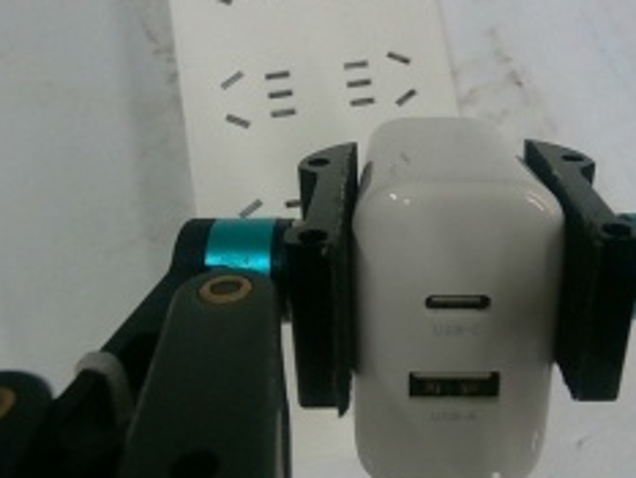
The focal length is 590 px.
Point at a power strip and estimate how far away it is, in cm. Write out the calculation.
Pixel: (307, 17)
Edges: (177, 63), (440, 30)
Size in the image = √((440 - 177)² + (63 - 30)²) = 265 px
Actual size ≈ 8.5 cm
Depth = focal length · actual size / size in the image = 590 · 8.5 / 265 = 18.9 cm
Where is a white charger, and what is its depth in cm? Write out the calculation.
Pixel: (459, 217)
Edges: (358, 303), (555, 303)
Size in the image = 555 - 358 = 197 px
Actual size ≈ 3.0 cm
Depth = focal length · actual size / size in the image = 590 · 3.0 / 197 = 9.0 cm
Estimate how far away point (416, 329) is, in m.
0.093
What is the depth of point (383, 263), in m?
0.089
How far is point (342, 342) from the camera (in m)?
0.090
